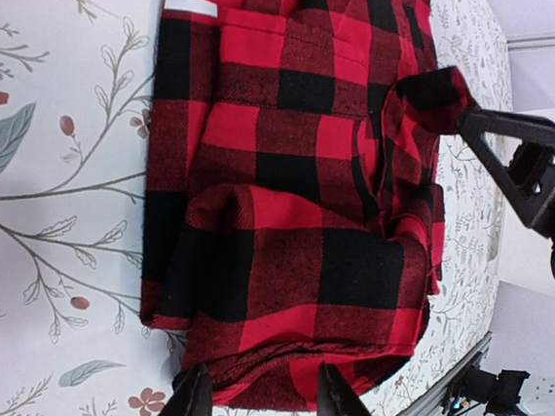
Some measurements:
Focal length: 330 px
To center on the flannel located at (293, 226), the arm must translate right.
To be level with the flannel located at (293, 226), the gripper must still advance 0.07 metres.
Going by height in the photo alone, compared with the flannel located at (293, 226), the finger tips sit lower.
